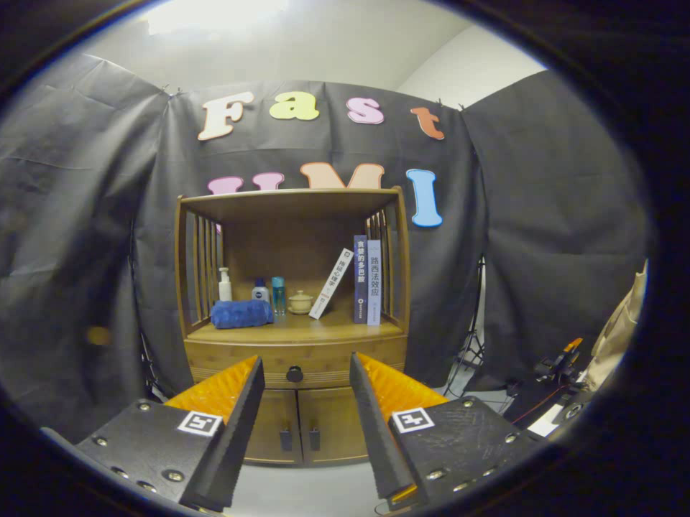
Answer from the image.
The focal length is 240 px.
Operator: Checking: how far is the dark round knob at (294,374) from my camera right now (mm)?
Robot: 453 millimetres.
Operator: How far away does the countertop at (339,329) sit from the point where this was shot (mm)?
Robot: 590 millimetres.
Operator: Judging by depth only, is the pump bottle at (225,285) nearer to the viewer than the spot at pixel (423,272)? Yes or no?
Robot: Yes.
Operator: Any idea how far the spot at pixel (461,296) is from the countertop at (339,329) (mm)?
Robot: 822 millimetres.
Operator: By what amount is the small lidded pot at (300,302) deeper than the spot at pixel (352,409) (mm)?
Robot: 245 millimetres.
Operator: quick check: the wooden cabinet at (295,337) or the spot at pixel (445,343) closer to cam?
Robot: The wooden cabinet at (295,337).
Operator: Please tell me the depth of the folded blue towel at (241,314) as seen from the camera. (Unit: mm)
Robot: 567 millimetres.
Operator: Could you estimate how far the spot at pixel (374,178) is from the camera (mm)?
Robot: 940 millimetres.
